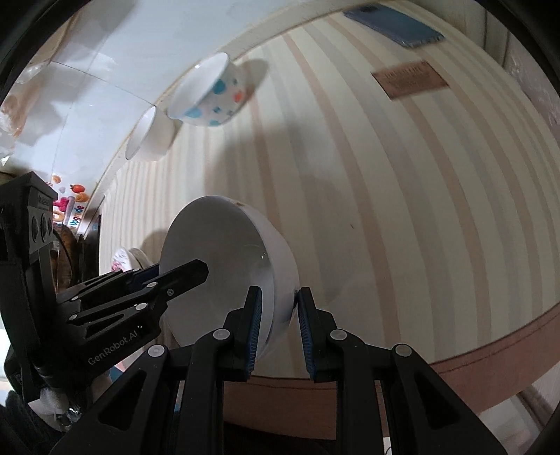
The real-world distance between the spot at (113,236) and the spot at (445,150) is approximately 24.8 inches.
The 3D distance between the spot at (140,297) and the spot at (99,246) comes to 24.7 inches.
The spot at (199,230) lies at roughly 5.7 inches from the camera.
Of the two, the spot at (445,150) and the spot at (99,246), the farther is the spot at (99,246).
